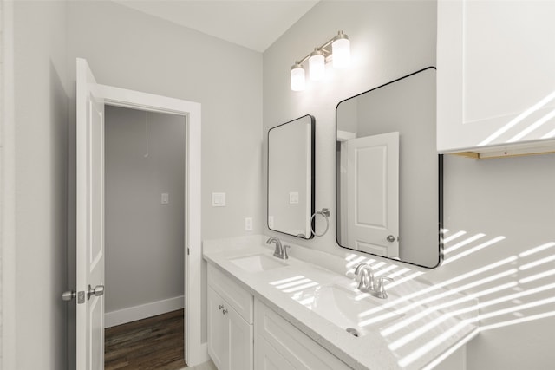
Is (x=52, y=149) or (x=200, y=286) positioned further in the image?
(x=200, y=286)

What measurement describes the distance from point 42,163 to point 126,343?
1966 mm

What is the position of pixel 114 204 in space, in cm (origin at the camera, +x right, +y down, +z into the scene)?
(-162, 20, 264)

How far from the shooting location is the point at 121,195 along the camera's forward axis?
8.77 feet

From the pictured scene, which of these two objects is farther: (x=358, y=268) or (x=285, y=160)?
(x=285, y=160)

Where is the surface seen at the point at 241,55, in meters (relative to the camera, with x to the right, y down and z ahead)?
(-0.31, -1.12, 2.29)

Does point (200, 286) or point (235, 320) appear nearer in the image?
point (235, 320)

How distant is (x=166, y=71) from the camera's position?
196cm

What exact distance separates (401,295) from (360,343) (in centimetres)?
47

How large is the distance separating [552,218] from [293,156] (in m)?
1.38

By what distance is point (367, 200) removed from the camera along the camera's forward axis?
1410mm

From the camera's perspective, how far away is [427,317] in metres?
1.03

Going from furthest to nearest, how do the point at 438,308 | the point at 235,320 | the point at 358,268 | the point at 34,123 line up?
the point at 235,320
the point at 358,268
the point at 438,308
the point at 34,123

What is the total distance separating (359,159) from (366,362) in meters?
0.96

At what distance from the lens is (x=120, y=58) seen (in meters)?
1.79

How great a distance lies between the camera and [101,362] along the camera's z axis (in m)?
1.63

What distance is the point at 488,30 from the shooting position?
0.76 meters

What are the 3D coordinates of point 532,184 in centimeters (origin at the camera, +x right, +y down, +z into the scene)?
(84, 0, 87)

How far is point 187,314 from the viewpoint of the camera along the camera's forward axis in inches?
79.4

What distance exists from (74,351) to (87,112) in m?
1.36

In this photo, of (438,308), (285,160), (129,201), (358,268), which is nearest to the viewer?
(438,308)

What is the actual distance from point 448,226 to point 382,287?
1.28ft

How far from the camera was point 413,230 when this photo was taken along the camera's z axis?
1.20m
